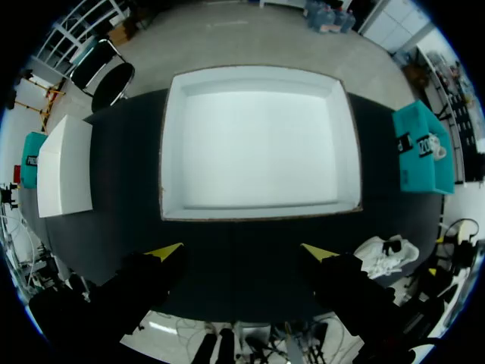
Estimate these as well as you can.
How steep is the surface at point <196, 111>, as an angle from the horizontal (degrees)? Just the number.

0

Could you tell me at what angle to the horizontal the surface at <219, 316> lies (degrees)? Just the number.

0

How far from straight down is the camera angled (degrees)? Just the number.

2

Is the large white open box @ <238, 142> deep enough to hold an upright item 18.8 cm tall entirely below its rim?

No.

